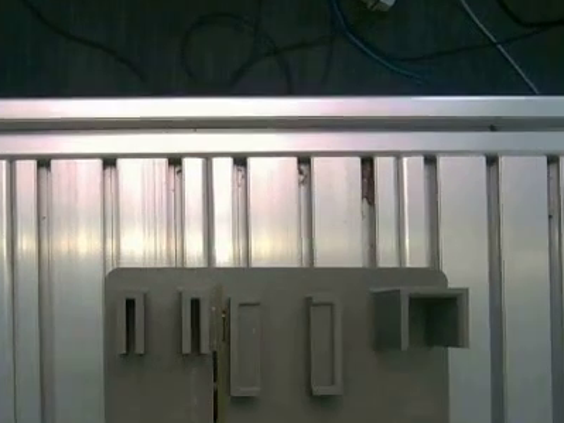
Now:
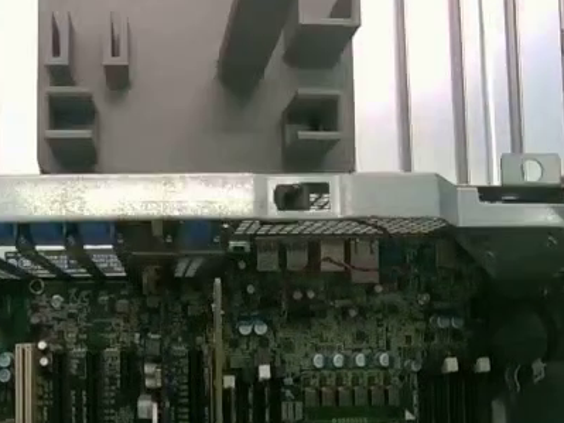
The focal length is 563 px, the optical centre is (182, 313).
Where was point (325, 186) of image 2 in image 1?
out of view
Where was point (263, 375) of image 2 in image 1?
out of view
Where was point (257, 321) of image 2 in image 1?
out of view
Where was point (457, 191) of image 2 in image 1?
out of view
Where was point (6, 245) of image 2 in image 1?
out of view
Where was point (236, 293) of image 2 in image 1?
out of view
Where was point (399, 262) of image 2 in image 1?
out of view
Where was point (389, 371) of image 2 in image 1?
out of view
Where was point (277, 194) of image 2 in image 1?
out of view
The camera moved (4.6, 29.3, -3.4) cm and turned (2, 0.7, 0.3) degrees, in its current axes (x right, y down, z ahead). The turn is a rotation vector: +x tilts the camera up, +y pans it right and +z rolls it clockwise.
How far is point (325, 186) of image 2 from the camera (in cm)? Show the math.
In image 1: out of view, so can't triangulate
Estimated depth ~ 20.0 cm
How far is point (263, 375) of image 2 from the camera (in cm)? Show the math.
In image 1: out of view, so can't triangulate
Estimated depth ~ 32.8 cm
